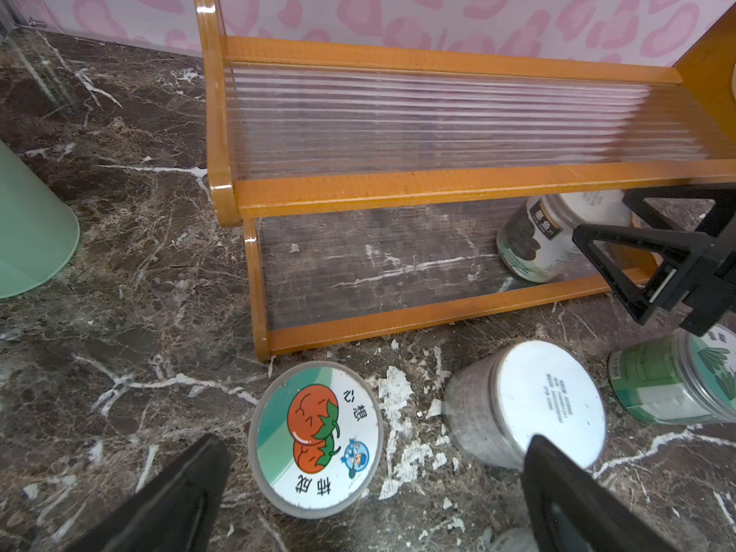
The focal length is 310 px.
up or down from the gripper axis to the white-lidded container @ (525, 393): down
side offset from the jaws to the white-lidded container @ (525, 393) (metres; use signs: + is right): 0.11
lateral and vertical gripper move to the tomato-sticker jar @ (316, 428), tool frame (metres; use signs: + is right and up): [-0.03, -0.08]
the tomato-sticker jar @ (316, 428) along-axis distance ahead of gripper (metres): 0.07
